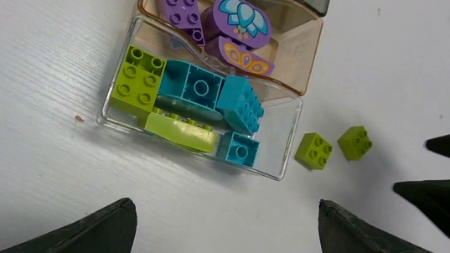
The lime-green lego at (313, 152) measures 0.035 meters across.
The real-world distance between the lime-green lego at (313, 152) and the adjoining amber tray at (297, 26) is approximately 0.135 meters.
